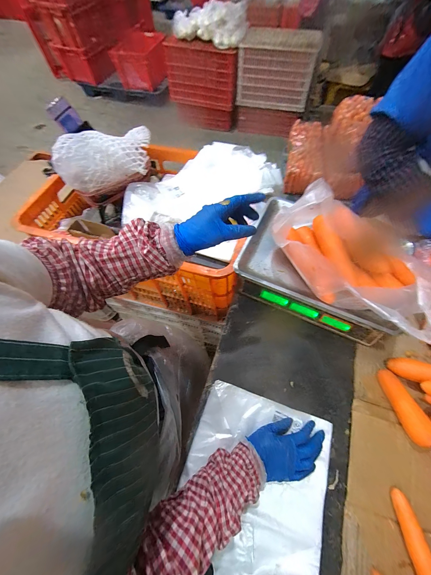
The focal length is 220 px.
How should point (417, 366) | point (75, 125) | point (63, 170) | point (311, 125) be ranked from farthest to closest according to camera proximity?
1. point (311, 125)
2. point (75, 125)
3. point (63, 170)
4. point (417, 366)

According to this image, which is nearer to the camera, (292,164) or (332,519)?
(332,519)

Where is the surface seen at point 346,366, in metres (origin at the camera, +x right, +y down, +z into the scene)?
(0.280, 0.169, 0.447)

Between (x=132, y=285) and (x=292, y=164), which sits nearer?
(x=132, y=285)

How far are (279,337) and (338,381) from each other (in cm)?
14.5

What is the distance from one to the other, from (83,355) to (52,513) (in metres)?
0.106

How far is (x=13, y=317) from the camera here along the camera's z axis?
0.174 m

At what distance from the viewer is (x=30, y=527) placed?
135 millimetres

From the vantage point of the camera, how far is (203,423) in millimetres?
407

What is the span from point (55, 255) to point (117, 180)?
16.51 inches

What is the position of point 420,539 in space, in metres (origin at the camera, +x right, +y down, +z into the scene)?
(0.303, 0.371, 0.293)

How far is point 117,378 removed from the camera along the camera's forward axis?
21.3 centimetres

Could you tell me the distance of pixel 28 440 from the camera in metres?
0.147

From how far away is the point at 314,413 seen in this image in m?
0.408

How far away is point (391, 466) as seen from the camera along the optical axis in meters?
0.356

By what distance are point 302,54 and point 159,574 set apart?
2.984m

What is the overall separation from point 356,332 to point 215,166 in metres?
0.571

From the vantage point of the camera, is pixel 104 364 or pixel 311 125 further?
pixel 311 125

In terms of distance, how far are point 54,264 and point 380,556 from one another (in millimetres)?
632

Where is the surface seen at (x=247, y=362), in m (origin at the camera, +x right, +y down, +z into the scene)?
(0.073, 0.166, 0.469)

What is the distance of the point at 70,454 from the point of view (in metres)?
0.164

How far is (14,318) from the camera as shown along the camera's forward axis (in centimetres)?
17.4

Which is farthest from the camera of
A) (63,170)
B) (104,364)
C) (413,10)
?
(413,10)
